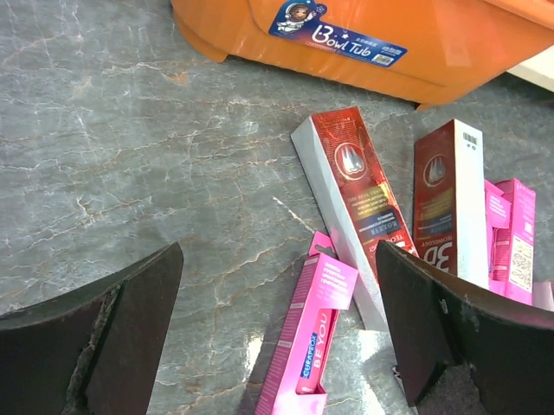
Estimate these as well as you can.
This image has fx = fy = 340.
Prompt: What depth does the camera see pixel (374, 60) at? [centimetres] Format: JSON
Response: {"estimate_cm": 30.2}

Prompt: How do pixel (185, 145) and pixel (475, 316) compare, which is closer to the camera? Format: JSON
Response: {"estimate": "pixel (475, 316)"}

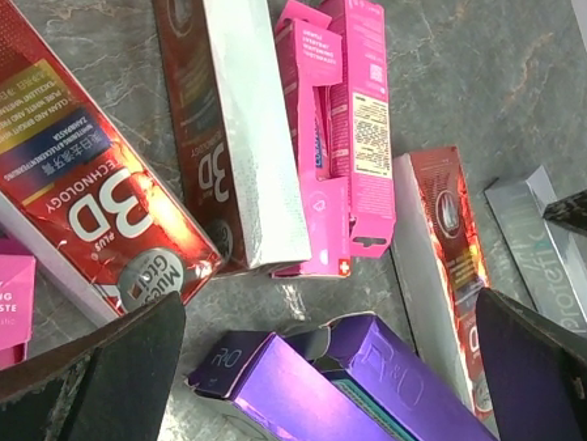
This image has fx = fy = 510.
Prompt: What depth does the camera see pixel (120, 289) at? [centimetres] Format: JSON
Response: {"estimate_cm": 22.8}

Prompt: How do pixel (498, 259) and pixel (181, 372) compare, which is closer to the camera? Format: JSON
Response: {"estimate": "pixel (181, 372)"}

